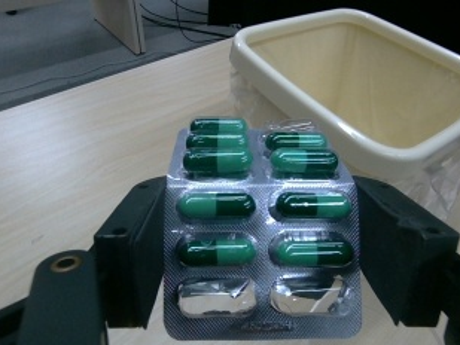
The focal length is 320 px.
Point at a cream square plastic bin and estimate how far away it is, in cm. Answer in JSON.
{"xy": [401, 100], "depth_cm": 30.1}
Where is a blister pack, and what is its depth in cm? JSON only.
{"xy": [262, 244], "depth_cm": 8.6}
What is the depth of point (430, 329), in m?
0.258
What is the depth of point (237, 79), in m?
0.241
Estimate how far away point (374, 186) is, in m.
0.092
